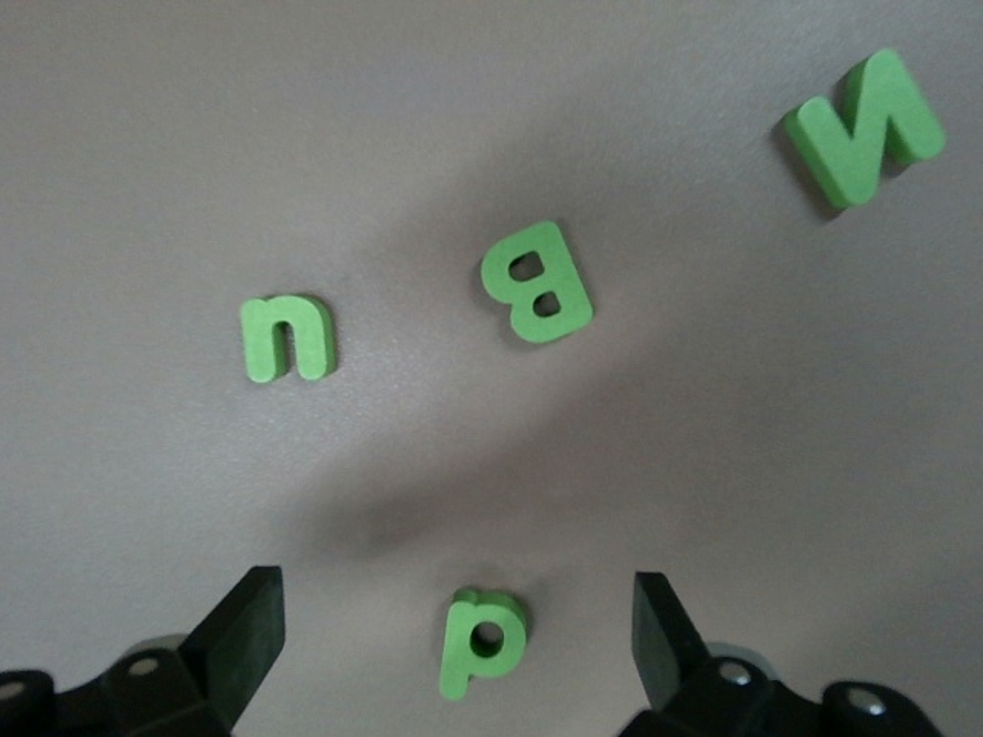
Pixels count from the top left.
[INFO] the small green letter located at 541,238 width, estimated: 2.2 centimeters
